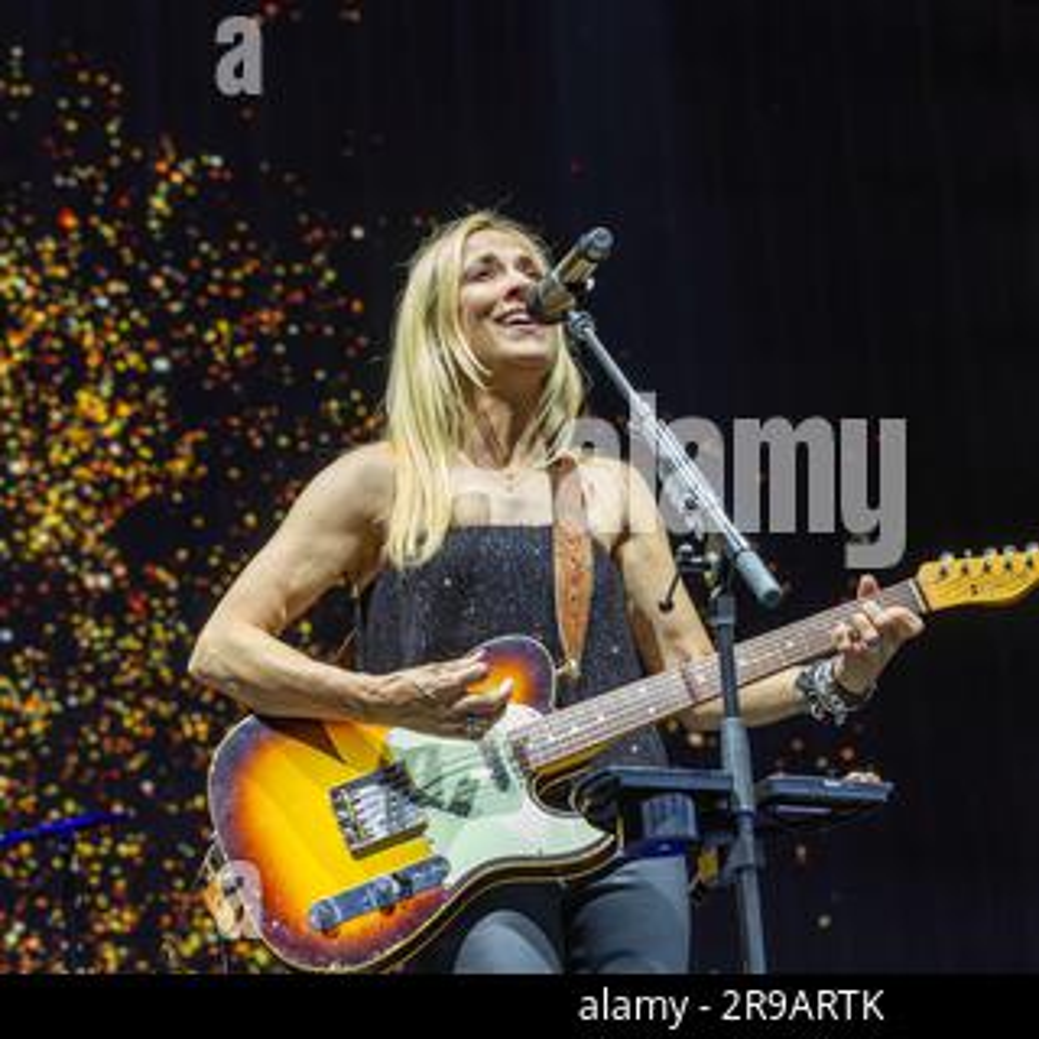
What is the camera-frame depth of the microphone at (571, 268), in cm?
330.9
